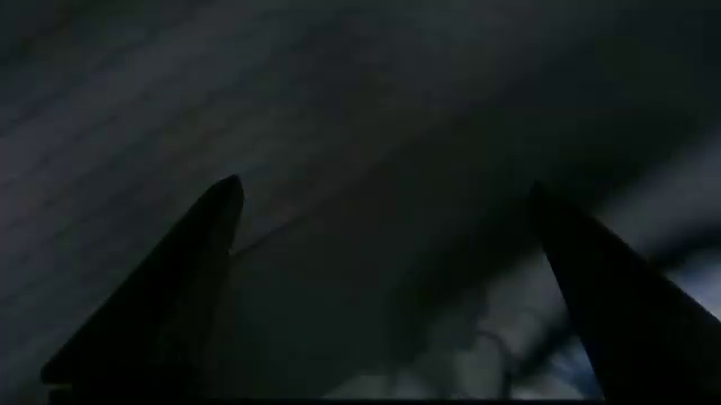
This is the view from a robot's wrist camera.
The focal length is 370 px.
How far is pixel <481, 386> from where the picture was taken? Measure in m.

0.267 m

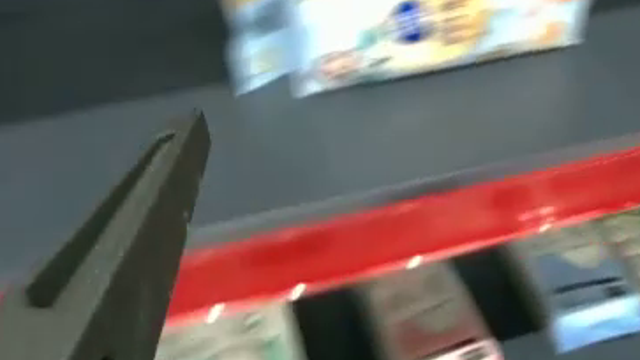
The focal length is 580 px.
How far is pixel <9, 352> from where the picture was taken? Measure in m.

0.080 m

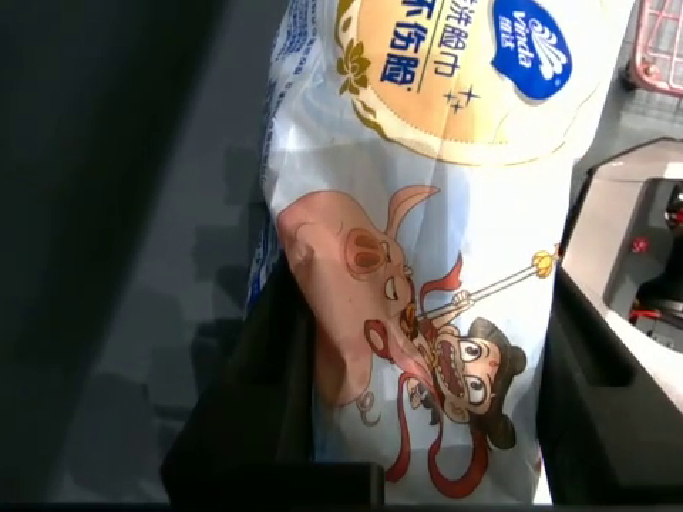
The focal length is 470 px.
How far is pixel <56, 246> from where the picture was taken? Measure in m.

0.237 m

